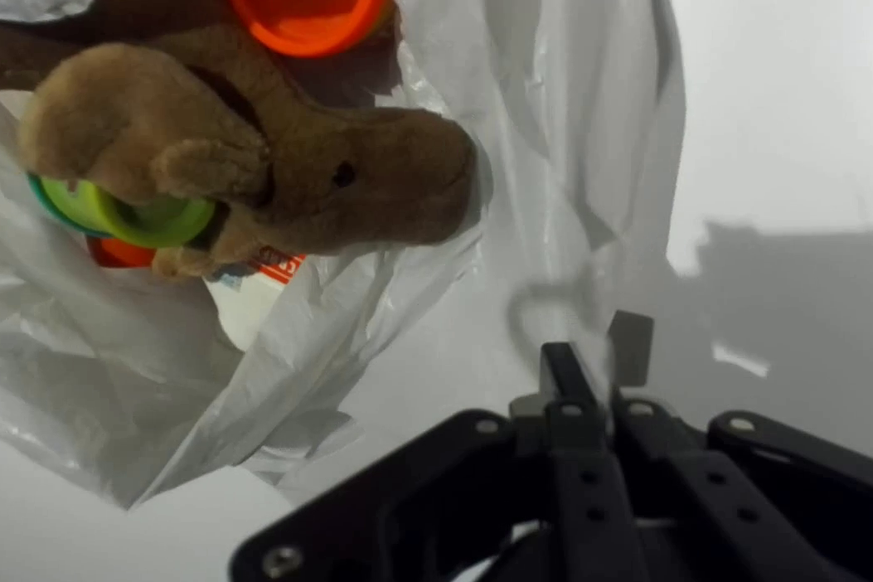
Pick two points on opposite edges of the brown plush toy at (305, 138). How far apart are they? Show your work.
Actual size ≈ 12.1 cm
Endpoints: (18, 138), (468, 138)
Apparent size = 468 - 18 = 450 px
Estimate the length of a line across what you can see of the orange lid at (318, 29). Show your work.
Actual size ≈ 3.8 cm
Endpoints: (247, 29), (380, 29)
Apparent size = 380 - 247 = 133 px
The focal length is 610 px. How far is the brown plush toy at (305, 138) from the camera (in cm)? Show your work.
Distance = focal length × actual size / apparent size = 610 × 12.1 / 450 = 16.4 cm
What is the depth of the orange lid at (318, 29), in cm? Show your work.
Distance = focal length × actual size / apparent size = 610 × 3.8 / 133 = 17.4 cm
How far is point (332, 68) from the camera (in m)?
0.20
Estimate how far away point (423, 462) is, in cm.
10.8
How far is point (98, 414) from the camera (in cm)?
19.5
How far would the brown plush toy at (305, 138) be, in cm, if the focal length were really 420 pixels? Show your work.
Distance = focal length × actual size / apparent size = 420 × 12.1 / 450 = 11.3 cm
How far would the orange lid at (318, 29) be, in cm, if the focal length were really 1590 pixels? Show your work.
Distance = focal length × actual size / apparent size = 1590 × 3.8 / 133 = 45.4 cm
